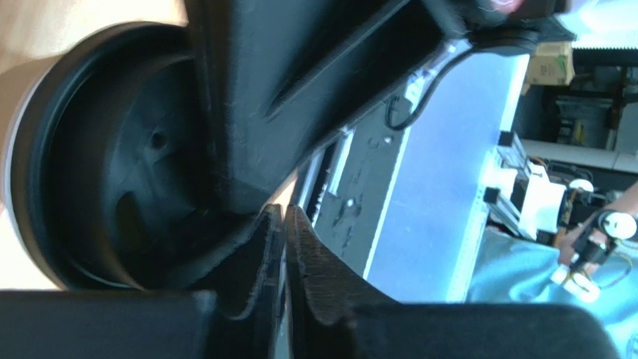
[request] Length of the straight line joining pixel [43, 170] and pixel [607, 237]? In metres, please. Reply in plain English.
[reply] Straight-line distance, pixel [43, 170] to pixel [607, 237]: 1.075 metres.
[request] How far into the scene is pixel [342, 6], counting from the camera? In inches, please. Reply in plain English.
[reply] Pixel [342, 6] lies at roughly 4.1 inches from the camera.
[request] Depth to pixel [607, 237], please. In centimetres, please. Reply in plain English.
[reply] Pixel [607, 237] lies at roughly 93.7 centimetres from the camera.
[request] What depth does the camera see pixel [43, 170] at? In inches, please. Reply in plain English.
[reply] Pixel [43, 170] sits 3.9 inches from the camera.
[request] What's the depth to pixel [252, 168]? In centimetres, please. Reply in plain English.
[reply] The z-distance from the camera to pixel [252, 168] is 11.6 centimetres.
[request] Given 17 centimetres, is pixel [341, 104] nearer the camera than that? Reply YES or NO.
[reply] YES
